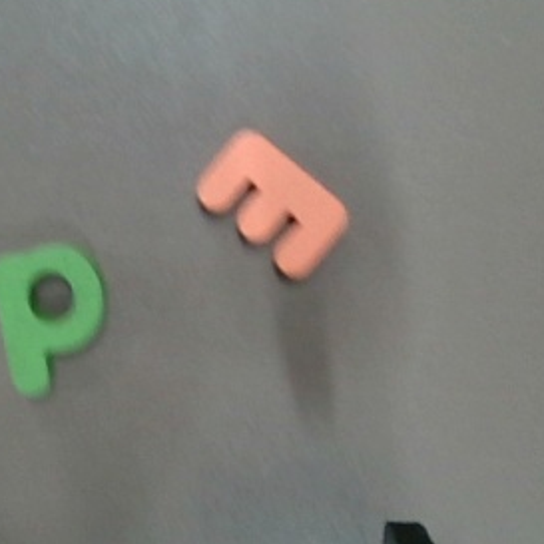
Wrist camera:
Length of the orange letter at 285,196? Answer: 1.3 inches
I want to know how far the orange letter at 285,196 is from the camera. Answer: 6.9 inches
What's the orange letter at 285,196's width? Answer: 0.8 inches
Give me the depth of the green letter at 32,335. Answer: 6.9 inches
